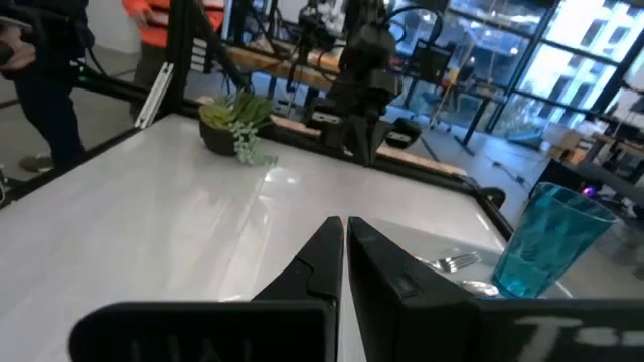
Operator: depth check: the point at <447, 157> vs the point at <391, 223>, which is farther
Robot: That would be the point at <447, 157>.
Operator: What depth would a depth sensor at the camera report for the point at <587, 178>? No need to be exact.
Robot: I'd say 2.82 meters.
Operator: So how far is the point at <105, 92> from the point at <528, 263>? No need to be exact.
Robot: approx 0.85 meters
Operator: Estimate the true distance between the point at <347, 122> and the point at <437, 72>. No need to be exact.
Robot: The distance is about 3.90 meters.
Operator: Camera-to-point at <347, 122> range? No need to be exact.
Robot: Looks like 0.49 meters.
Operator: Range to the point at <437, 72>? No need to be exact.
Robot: It's 3.94 meters away.
